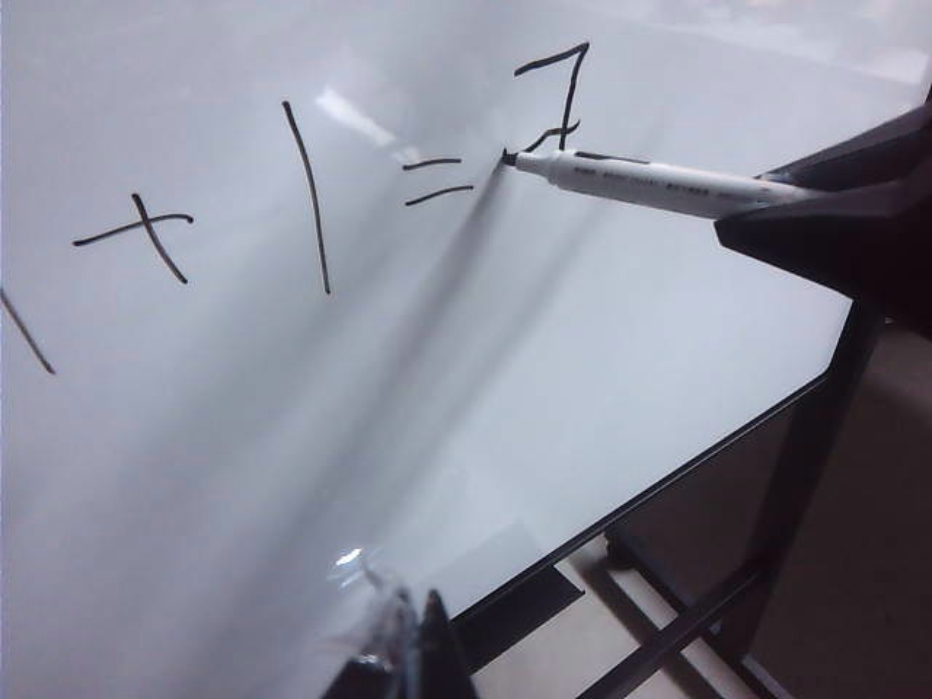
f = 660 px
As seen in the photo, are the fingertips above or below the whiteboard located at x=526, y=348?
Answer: below
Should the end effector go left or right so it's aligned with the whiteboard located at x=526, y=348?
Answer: right
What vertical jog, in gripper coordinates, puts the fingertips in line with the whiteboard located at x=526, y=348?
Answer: down by 3.2 inches
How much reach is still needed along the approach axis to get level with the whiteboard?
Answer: 9.1 inches
